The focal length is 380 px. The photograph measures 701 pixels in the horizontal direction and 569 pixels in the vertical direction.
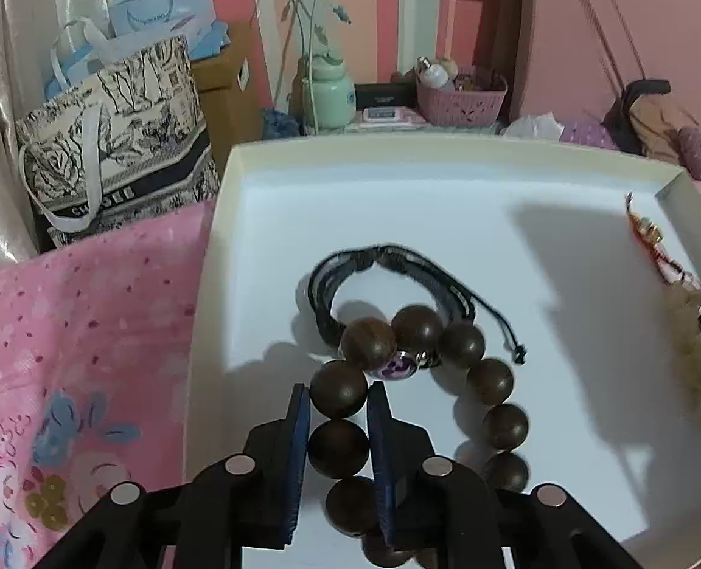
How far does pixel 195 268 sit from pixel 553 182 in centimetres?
22.5

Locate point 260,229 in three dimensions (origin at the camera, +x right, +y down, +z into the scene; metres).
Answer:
(-0.049, -0.030, 0.199)

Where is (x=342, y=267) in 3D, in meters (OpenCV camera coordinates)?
(-0.004, -0.008, 0.178)

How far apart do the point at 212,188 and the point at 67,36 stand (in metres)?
0.507

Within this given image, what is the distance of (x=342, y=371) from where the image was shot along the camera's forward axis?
116mm

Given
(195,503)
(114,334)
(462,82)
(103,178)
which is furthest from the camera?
(462,82)

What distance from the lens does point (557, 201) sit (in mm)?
211

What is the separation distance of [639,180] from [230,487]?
12.04 inches

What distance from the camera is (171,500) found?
65 millimetres

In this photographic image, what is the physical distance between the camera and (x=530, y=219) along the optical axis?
0.666 ft

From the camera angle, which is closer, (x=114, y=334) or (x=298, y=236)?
(x=114, y=334)

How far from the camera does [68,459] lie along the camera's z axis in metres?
0.119

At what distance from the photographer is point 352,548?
0.386ft

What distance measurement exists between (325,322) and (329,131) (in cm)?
68.4

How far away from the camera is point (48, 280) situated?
0.187 meters

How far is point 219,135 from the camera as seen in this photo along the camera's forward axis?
53.1 cm

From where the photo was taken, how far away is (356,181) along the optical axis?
213mm

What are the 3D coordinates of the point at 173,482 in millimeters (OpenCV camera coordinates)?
(-73, 82, 128)

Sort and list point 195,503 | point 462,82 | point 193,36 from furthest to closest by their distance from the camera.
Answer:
point 462,82 → point 193,36 → point 195,503

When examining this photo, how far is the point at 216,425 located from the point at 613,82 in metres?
0.997

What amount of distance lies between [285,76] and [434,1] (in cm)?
37.0

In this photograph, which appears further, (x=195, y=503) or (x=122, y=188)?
(x=122, y=188)

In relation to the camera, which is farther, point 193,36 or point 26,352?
point 193,36
